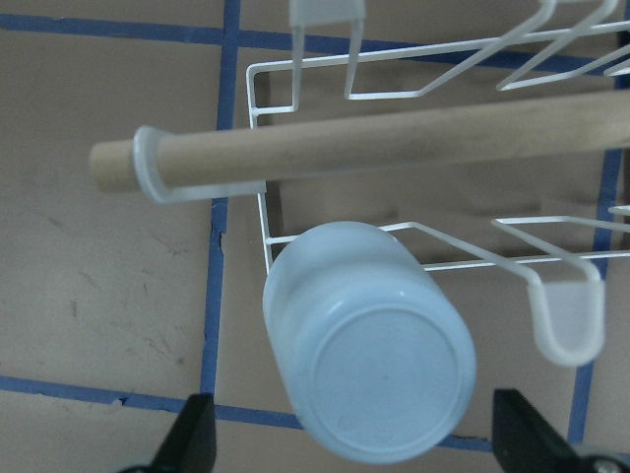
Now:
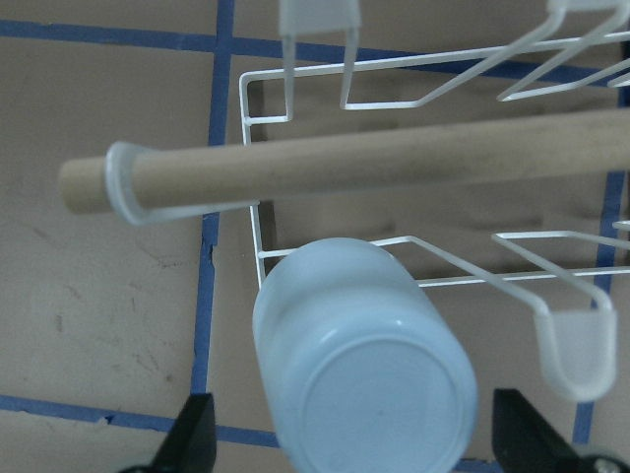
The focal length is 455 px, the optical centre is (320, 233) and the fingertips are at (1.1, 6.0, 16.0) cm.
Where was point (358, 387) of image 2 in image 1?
[364, 354]
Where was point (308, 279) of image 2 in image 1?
[316, 257]
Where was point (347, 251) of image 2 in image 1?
[353, 233]
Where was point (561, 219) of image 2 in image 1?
[559, 205]
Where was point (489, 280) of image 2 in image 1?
[488, 260]
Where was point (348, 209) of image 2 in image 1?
[353, 197]
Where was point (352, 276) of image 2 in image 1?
[358, 254]
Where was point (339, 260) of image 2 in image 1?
[344, 240]
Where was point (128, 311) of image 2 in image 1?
[140, 297]
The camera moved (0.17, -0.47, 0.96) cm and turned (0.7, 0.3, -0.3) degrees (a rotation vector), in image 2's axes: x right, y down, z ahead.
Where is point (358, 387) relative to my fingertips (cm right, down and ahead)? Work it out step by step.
In image 1: (364, 354)
Lens distortion: small
With the camera's turn undone = (364, 354) rotated by (-0.7, -0.3, 0.3) degrees = (361, 360)
Shift in y = 360 − 387 = -27 px
Pixels from centre = 360 − 233 = 127 px
Depth = (focal length × move down − pixels from centre × move ahead) ÷ shift = (455 × (-0.47) − 127 × 0.96) ÷ (-27) = (-213.85 − 121.92) ÷ (-27) = -335.77 ÷ (-27) = 12.4 cm
Right of the camera = (x − centre x) × depth ÷ focal length = (358 − 320) × 12.4 ÷ 455 = 1.0 cm
Down from the camera = (y − centre y) × depth ÷ focal length = (387 − 233) × 12.4 ÷ 455 = 4.2 cm
From the fingertips = (right, down, depth) − fingertips = (1.0, 4.2, 12.4) − (1.1, 6.0, 16.0) = (-0.1, -1.8, -3.6) cm
Between the fingers? no
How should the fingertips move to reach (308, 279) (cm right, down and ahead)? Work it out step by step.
In image 1: (316, 257)
Lens distortion: small
With the camera's turn undone = (316, 257) rotated by (-0.7, -0.3, 0.3) degrees = (313, 263)
Shift in y = 263 − 279 = -16 px
Pixels from centre = 263 − 233 = 30 px
Depth = (focal length × move down − pixels from centre × move ahead) ÷ shift = (455 × (-0.47) − 30 × 0.96) ÷ (-16) = (-213.85 − 28.8) ÷ (-16) = -242.65 ÷ (-16) = 15.2 cm
Right of the camera = (x − centre x) × depth ÷ focal length = (308 − 320) × 15.2 ÷ 455 = -0.4 cm
Down from the camera = (y − centre y) × depth ÷ focal length = (279 − 233) × 15.2 ÷ 455 = 1.5 cm
From the fingertips = (right, down, depth) − fingertips = (-0.4, 1.5, 15.2) − (1.1, 6.0, 16.0) = (-1.5, -4.5, -0.8) cm
Between the fingers? no
